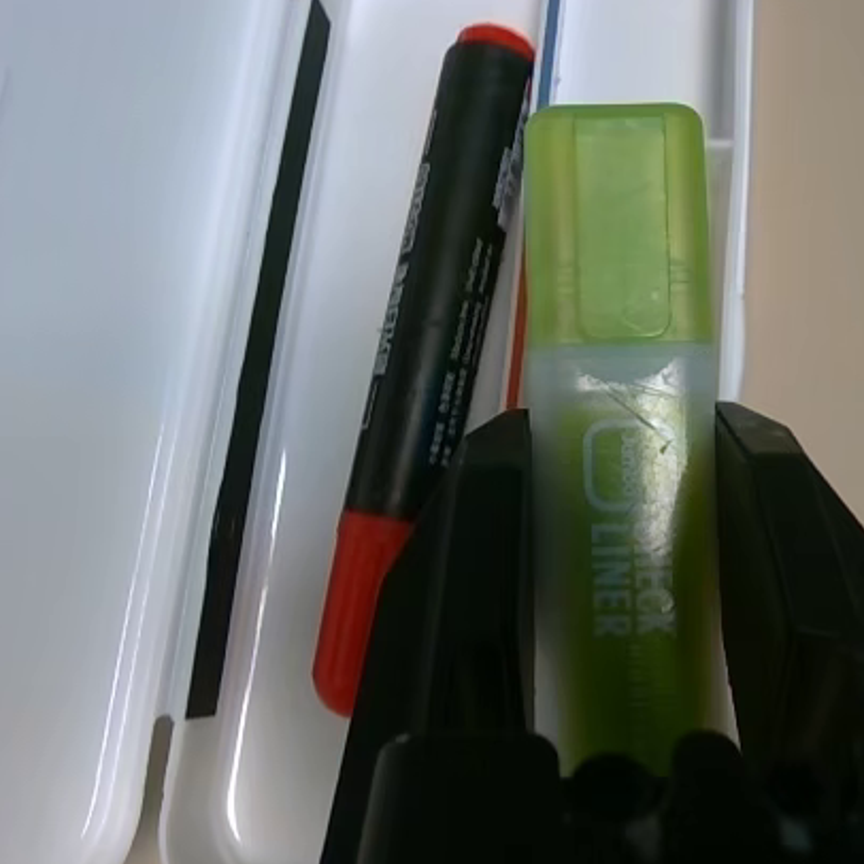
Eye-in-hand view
The longest measurement of the marker at pixel (420,360) is around 13 centimeters.
For the green highlighter at pixel (622,422) versus the marker at pixel (420,360), the deeper object is the marker.
